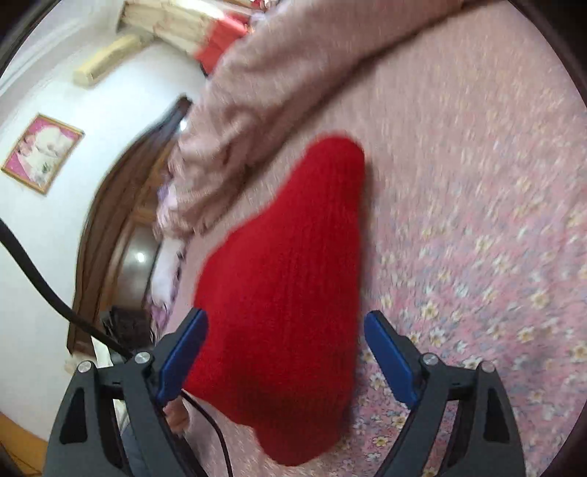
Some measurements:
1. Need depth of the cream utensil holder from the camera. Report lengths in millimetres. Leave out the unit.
Can't see any cream utensil holder.
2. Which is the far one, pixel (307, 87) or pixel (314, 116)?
pixel (314, 116)
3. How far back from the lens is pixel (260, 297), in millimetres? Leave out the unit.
134
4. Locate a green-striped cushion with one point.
No green-striped cushion in view.
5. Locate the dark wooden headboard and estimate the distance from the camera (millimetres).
(121, 219), 1159mm
